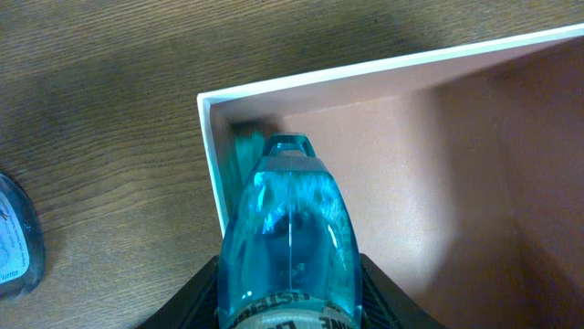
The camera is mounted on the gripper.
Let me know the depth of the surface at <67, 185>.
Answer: Roughly 20 cm
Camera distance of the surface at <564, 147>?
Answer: Roughly 16 cm
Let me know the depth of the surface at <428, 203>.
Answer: Roughly 22 cm
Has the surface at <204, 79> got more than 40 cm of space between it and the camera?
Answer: No
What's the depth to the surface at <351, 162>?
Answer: Roughly 21 cm
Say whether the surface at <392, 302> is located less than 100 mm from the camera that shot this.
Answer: Yes
